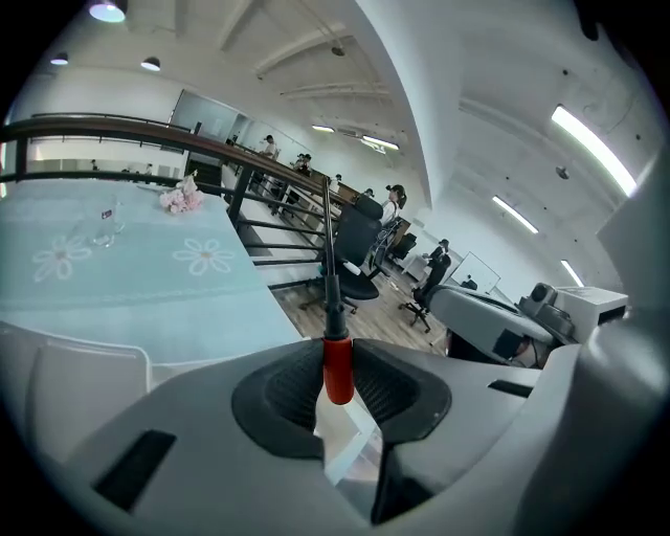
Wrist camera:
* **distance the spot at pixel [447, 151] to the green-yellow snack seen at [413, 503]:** not in view
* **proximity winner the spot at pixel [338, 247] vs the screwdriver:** the screwdriver
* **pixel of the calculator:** calculator not found
